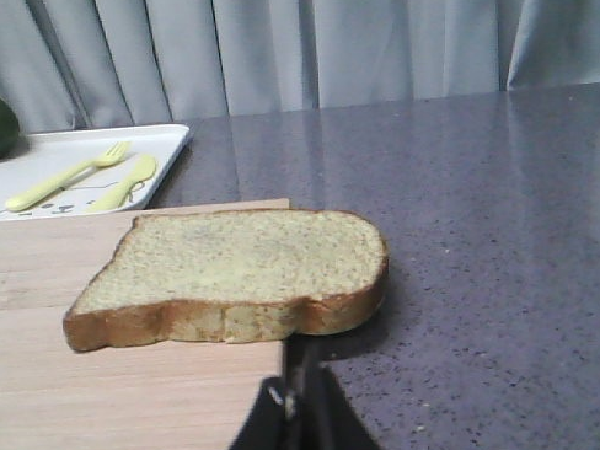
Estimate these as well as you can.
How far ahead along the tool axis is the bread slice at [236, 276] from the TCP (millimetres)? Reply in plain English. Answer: Depth-wise, along the approach, the bread slice at [236, 276] lies in front of the fingers by 164 mm.
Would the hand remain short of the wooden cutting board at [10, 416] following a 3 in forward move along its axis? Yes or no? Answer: Yes
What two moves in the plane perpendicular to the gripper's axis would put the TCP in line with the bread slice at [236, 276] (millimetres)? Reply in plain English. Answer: The sideways and vertical offset from the gripper's axis to the bread slice at [236, 276] is 29 mm to the left and 38 mm down.
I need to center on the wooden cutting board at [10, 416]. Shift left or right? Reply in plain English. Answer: The wooden cutting board at [10, 416] is positioned to the gripper's left.
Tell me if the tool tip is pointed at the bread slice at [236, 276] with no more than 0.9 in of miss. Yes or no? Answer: No
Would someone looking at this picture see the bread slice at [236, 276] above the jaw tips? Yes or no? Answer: Yes.
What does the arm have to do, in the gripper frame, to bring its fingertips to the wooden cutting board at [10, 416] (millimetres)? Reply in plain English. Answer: Using the gripper's own axes, the move from the fingertips to the wooden cutting board at [10, 416] is 110 mm to the left, 69 mm down and 98 mm forward.
